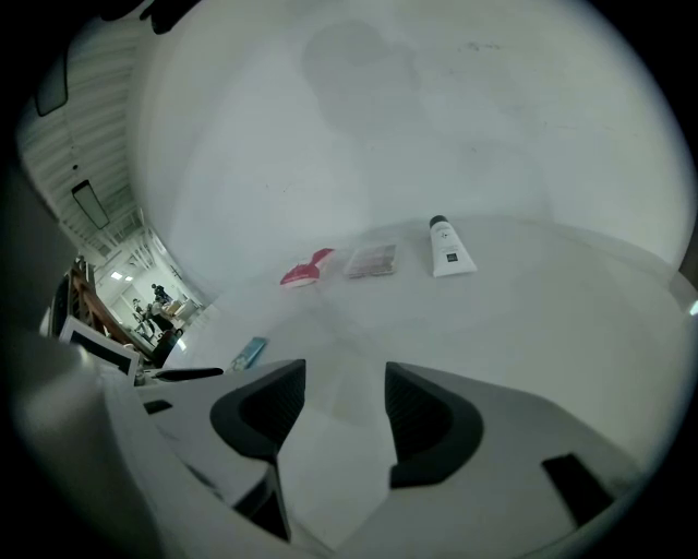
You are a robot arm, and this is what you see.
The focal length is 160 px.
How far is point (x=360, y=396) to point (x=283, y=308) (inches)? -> About 7.8in.
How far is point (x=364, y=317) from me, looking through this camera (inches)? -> About 7.3in.
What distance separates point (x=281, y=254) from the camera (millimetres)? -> About 558mm.
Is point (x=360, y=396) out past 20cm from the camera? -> No.
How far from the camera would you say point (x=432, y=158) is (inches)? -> About 9.2in.
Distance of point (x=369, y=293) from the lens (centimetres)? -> About 21.5cm.
